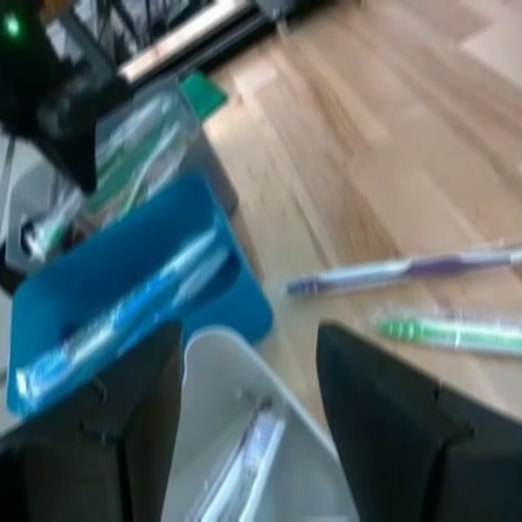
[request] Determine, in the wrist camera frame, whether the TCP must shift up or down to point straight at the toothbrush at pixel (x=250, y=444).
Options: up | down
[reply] down
